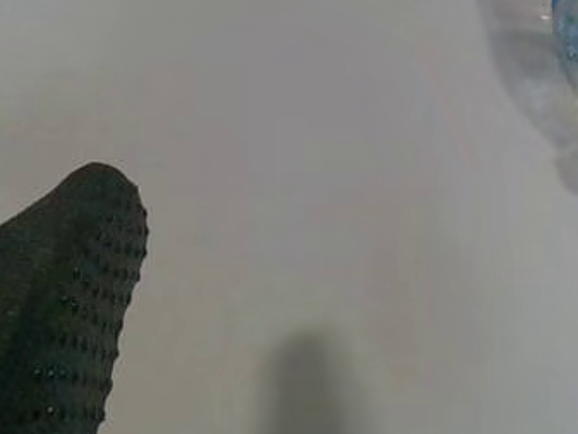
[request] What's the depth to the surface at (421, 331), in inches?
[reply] approximately 6.5 inches
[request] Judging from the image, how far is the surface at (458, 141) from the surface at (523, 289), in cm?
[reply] approximately 5.7 centimetres
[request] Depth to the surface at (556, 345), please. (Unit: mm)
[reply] approximately 164 millimetres
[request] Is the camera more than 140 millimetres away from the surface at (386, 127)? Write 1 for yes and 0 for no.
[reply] 1
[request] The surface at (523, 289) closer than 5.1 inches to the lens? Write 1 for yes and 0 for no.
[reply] 0
